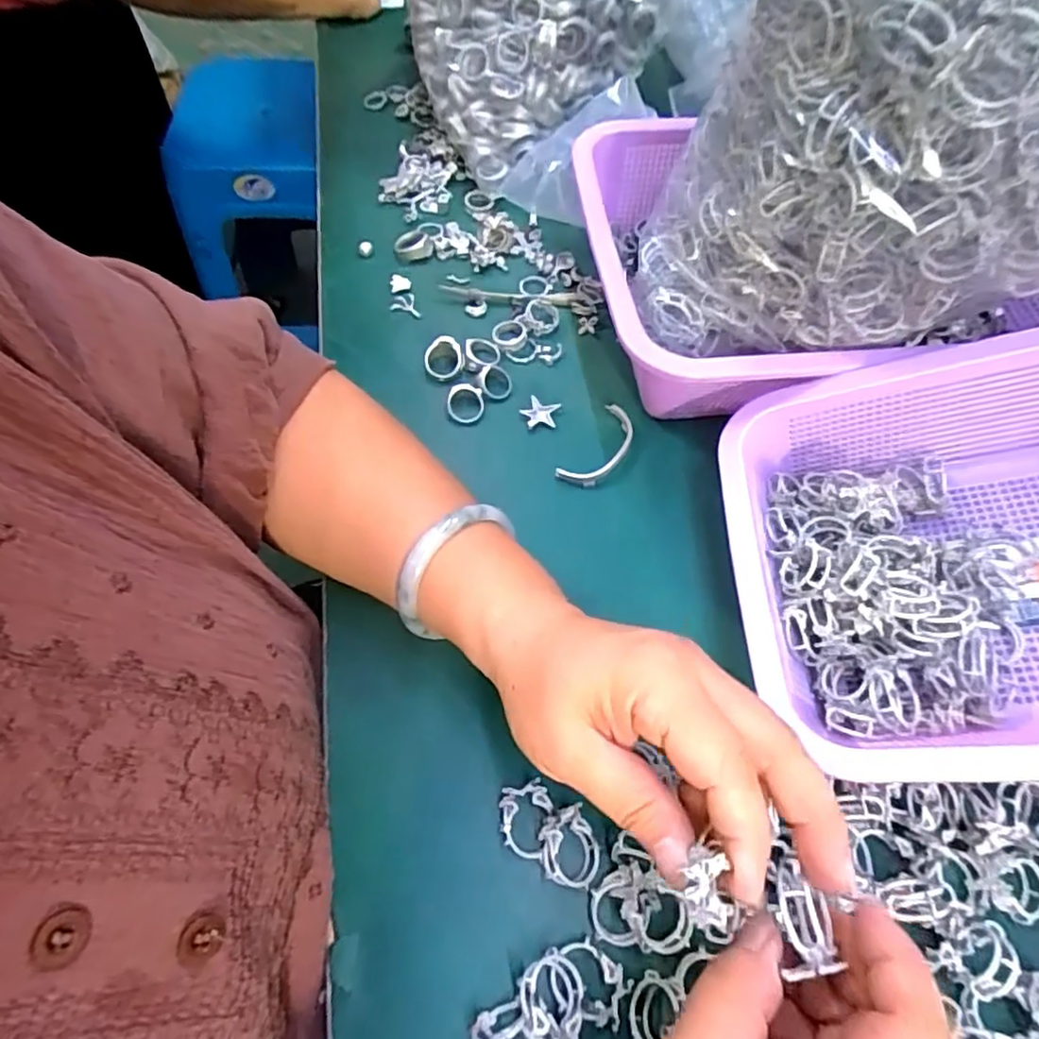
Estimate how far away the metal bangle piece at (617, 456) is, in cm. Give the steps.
Opposite edges: (624, 410), (566, 483)
Actual size ≈ 5.6 cm
Size in the image = √((624 - 566)² + (483 - 410)²) = 93 px
Focal length ≈ 630 px
Depth = focal length × actual size / size in the image = 630 × 5.6 / 93 = 37.9 cm
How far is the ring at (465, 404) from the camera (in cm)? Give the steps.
Opposite edges: (465, 382), (465, 425)
Actual size ≈ 2.7 cm
Size in the image = 425 - 382 = 43 px
Depth = focal length × actual size / size in the image = 630 × 2.7 / 43 = 39.6 cm
